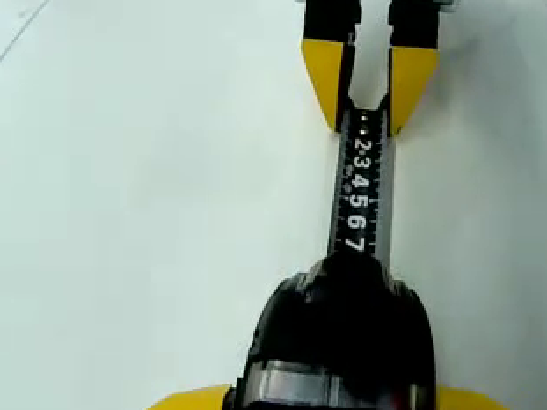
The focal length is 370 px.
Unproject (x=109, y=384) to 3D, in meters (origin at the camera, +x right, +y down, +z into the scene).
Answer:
(-0.084, 0.085, 0.155)

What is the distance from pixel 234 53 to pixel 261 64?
0.024 meters

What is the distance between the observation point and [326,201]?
0.184 metres

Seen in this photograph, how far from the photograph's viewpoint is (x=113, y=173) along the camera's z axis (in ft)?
0.696

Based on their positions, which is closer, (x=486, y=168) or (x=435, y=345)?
(x=435, y=345)

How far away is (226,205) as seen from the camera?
7.56 inches

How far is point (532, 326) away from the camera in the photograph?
0.453 ft

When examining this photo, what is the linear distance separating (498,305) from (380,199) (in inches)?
3.01

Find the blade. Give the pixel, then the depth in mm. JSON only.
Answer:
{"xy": [361, 185], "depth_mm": 177}

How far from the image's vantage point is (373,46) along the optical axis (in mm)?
225

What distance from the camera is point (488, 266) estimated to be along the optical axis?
0.153 meters

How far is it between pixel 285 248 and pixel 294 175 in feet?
0.131

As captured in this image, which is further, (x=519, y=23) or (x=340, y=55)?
(x=519, y=23)

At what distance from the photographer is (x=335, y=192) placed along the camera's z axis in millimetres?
178

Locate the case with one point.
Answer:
[335,336]

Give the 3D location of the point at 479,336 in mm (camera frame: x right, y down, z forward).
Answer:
(90, 60, 141)

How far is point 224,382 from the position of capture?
0.498 ft

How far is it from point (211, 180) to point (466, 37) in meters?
0.198

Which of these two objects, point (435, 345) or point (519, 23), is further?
point (519, 23)
